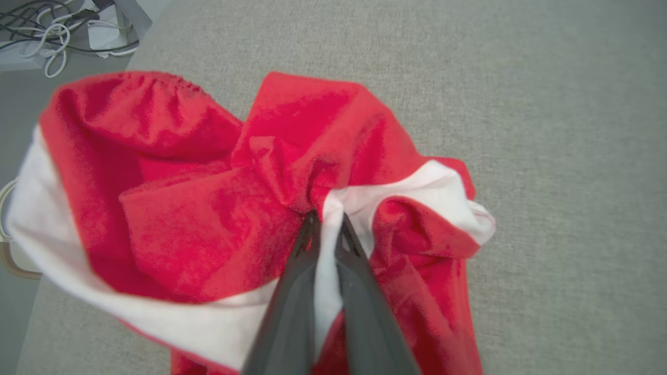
**Check if point (580, 122) is closer to camera than point (169, 39). (Y/N)**
Y

**Check if point (488, 61) is closer to camera than point (107, 336). (Y/N)**
N

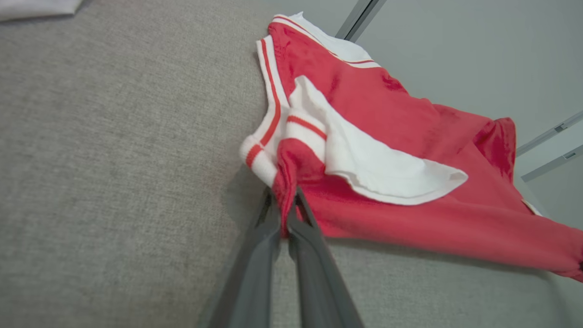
**Check if point (138, 240) is closer to camera than point (429, 13). (Y/N)**
Y

**Check if point (212, 164) is closer to camera than point (209, 265). (Y/N)**
N

